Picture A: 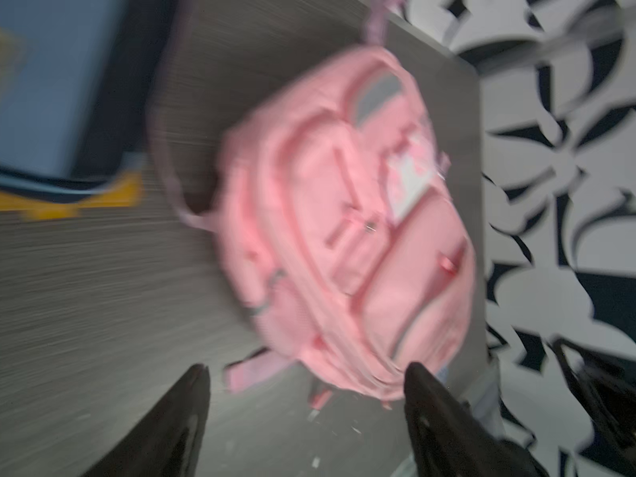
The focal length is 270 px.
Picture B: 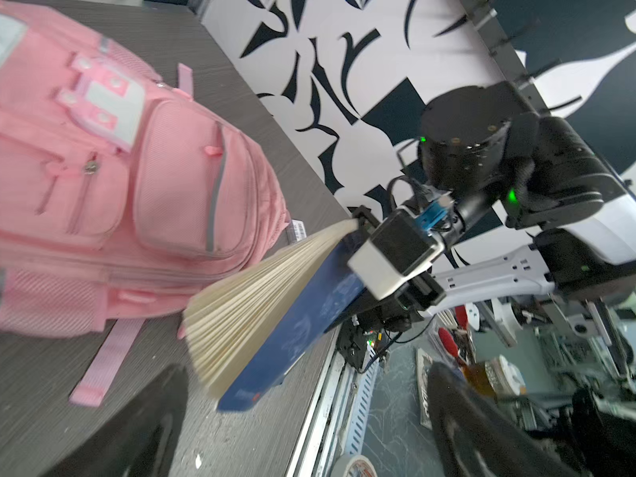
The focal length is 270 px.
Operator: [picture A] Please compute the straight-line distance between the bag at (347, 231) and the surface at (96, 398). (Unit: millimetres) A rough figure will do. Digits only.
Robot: 246
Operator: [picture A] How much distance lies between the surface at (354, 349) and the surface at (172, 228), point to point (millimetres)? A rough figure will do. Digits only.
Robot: 212
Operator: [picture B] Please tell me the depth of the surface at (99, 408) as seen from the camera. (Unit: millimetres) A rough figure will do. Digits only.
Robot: 254
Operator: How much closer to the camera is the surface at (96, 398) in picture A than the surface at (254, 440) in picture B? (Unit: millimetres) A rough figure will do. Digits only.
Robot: 149
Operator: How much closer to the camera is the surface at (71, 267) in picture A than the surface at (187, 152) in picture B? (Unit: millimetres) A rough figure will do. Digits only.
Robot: 168
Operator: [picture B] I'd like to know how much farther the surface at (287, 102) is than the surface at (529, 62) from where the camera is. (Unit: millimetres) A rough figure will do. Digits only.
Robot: 199
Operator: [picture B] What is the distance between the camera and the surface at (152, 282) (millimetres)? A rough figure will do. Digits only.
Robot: 286
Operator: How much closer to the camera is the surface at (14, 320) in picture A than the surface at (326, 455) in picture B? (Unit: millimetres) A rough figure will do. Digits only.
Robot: 244
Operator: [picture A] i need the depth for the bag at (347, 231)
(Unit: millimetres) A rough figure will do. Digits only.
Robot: 272
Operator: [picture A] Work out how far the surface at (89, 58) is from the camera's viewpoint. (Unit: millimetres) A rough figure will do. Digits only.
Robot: 142
